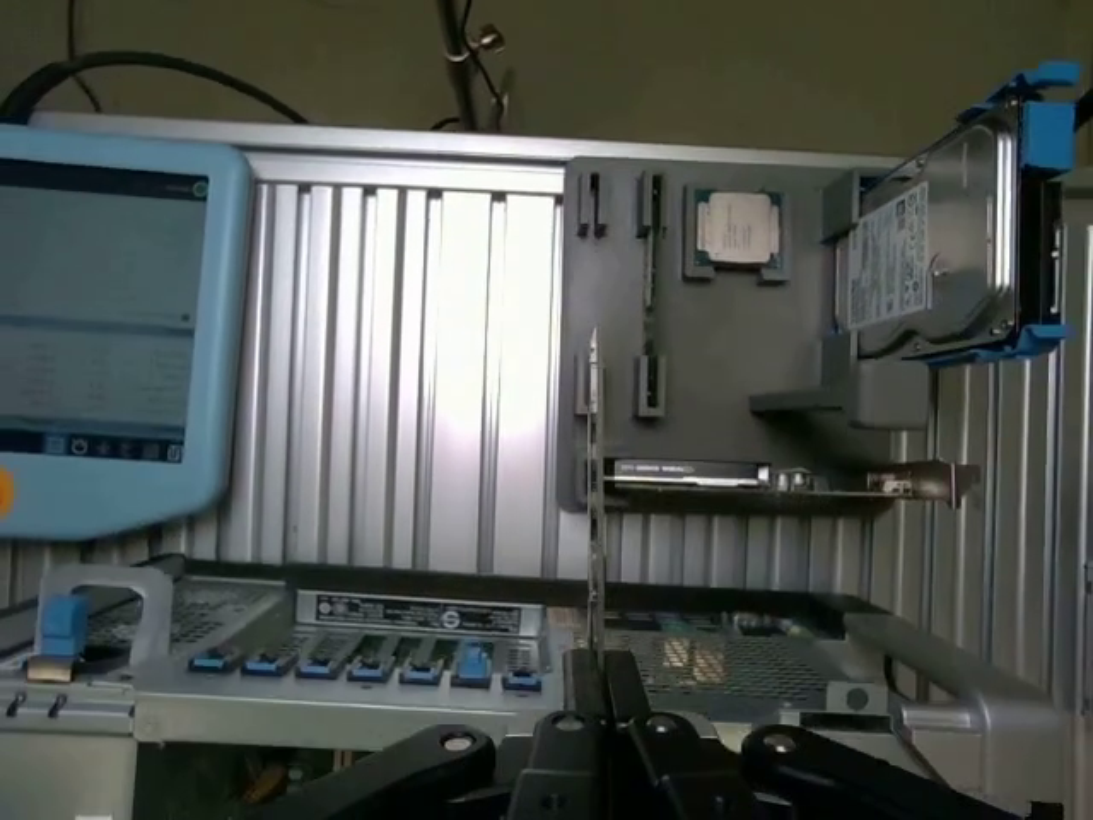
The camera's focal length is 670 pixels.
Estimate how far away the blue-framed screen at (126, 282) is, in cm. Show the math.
Physical size ≈ 22.0 cm
Edge pixels: (126, 137), (126, 530)
Size in pixels = 530 - 137 = 393 px
Distance from the camera = focal length * physical size / size in pixels = 670 * 22.0 / 393 = 37.5 cm
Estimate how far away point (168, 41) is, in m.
1.264
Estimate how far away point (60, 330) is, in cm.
37.4
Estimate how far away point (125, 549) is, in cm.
39.9
